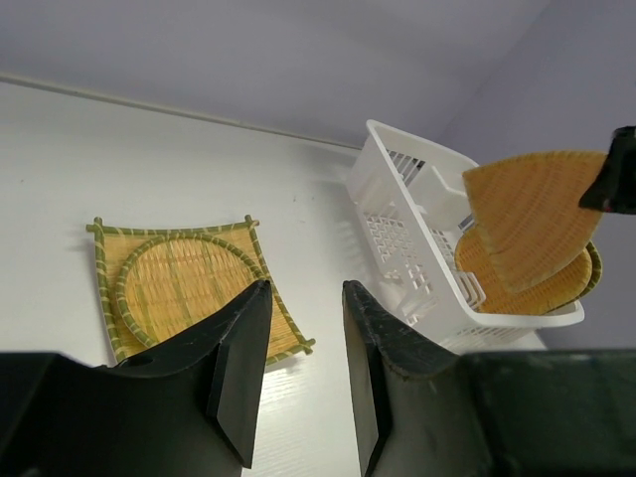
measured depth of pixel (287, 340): 47.8cm
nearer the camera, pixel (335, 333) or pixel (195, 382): pixel (195, 382)
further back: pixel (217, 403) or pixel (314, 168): pixel (314, 168)
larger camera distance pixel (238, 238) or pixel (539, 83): pixel (539, 83)
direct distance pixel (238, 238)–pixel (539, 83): 74.2cm
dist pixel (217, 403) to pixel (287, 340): 41.3cm
